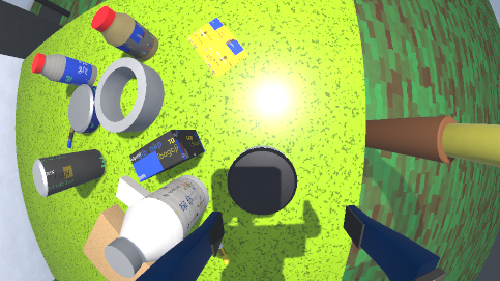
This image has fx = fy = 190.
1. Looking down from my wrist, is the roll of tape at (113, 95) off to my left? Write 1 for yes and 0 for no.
1
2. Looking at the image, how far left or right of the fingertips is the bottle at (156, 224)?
10.3 centimetres left
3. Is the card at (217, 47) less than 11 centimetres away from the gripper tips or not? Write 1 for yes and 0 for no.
0
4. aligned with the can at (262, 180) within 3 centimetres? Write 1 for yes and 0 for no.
1
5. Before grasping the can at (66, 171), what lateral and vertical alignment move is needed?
29.1 centimetres left, 1.2 centimetres up
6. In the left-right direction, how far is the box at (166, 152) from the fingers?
11.4 centimetres left
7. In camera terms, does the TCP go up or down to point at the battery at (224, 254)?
Down
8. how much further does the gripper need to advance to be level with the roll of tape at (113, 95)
11.7 centimetres
